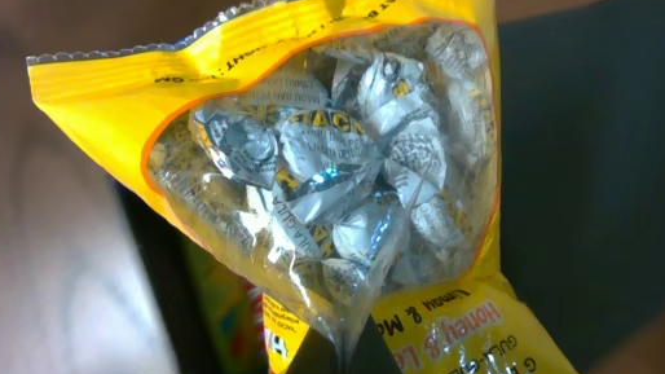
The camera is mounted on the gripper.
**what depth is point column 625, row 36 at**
Point column 625, row 36 sits about 309 mm away.

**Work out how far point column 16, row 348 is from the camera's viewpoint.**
I'd say 315 mm.

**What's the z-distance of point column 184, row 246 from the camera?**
Estimated at 314 mm.

